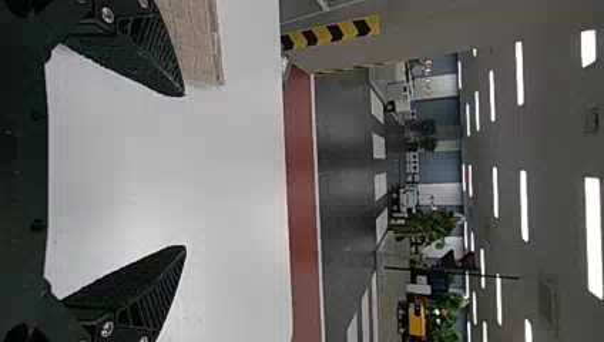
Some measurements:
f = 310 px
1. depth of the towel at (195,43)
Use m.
0.37 m
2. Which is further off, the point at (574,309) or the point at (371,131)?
the point at (371,131)
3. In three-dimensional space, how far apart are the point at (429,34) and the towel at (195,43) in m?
2.29 m
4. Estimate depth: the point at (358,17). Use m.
2.12 m
